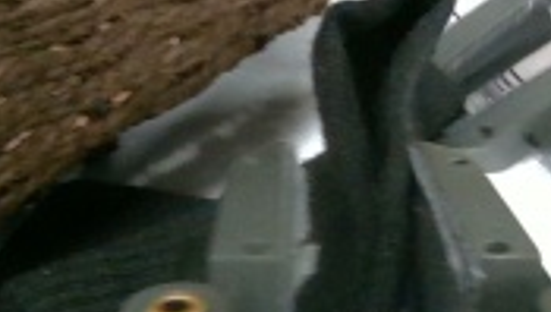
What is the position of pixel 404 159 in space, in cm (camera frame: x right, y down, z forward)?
(1.9, 0.0, 9.8)

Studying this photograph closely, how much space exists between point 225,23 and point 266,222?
0.09 meters

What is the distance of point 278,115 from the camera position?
0.611 ft

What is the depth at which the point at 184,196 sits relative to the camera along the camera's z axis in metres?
0.16

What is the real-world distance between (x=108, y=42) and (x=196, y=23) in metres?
0.02

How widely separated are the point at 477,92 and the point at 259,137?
61mm

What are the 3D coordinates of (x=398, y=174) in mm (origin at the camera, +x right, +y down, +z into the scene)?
(17, 3, 96)

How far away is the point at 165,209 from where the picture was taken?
15.9 cm

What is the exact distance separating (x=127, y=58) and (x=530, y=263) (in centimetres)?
10.3

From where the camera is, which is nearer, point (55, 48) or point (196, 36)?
point (55, 48)

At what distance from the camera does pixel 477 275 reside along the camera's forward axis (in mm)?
72

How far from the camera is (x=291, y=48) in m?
0.20

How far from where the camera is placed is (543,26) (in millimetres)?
178

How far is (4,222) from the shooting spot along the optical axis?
15.8 centimetres

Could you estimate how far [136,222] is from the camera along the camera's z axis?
15.3 cm

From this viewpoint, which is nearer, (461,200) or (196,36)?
(461,200)

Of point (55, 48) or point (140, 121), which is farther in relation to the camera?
point (140, 121)
